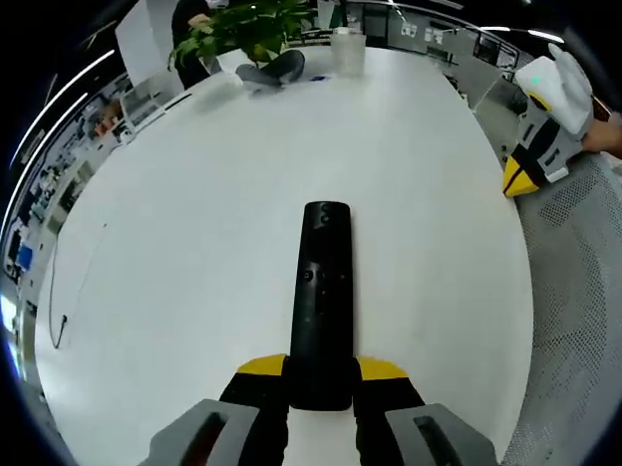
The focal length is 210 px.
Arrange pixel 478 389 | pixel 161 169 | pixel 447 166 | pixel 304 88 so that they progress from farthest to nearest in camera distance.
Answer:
pixel 304 88, pixel 161 169, pixel 447 166, pixel 478 389

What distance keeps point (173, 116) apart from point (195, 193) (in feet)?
1.586

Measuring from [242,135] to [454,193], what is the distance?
29.3 centimetres

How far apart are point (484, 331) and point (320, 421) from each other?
14.0 cm

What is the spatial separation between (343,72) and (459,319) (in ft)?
2.009

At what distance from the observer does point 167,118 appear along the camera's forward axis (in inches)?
18.42

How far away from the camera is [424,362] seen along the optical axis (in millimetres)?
108

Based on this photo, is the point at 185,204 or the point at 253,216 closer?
the point at 253,216

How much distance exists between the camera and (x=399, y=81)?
404mm

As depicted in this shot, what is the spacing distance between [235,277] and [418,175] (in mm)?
206

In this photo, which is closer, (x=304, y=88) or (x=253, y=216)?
(x=253, y=216)

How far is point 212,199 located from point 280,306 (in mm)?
144

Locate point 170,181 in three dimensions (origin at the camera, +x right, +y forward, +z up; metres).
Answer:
(-0.206, 0.254, 0.080)

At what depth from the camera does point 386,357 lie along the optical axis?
0.115 metres

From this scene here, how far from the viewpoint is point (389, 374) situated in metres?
0.074

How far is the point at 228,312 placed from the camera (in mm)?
145

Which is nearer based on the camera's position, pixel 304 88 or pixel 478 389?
pixel 478 389

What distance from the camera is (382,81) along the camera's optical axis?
39.7 cm

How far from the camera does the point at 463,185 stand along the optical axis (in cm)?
19.0

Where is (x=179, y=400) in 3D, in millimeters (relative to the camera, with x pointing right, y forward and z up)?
(-111, 105, -131)

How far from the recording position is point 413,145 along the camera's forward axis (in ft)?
0.762

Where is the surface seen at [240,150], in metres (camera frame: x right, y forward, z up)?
(-0.096, 0.261, 0.113)

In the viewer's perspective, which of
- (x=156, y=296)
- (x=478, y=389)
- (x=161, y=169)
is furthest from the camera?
(x=161, y=169)
